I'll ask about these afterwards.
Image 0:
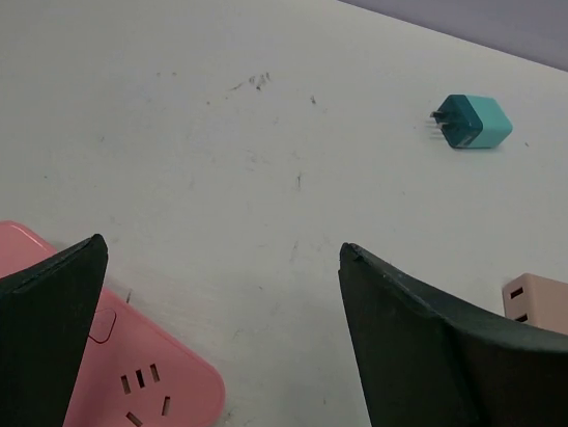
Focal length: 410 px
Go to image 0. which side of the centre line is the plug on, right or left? Right
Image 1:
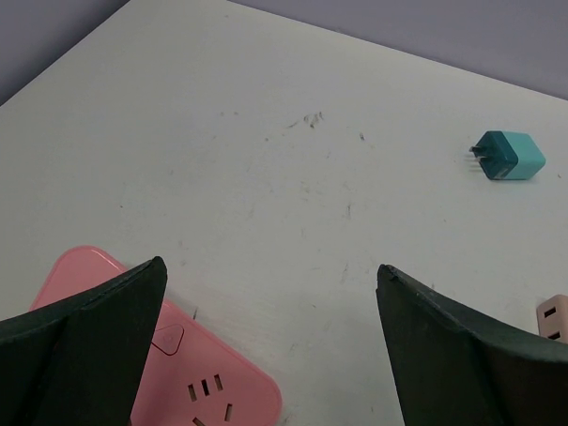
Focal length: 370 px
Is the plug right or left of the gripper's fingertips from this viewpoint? Right
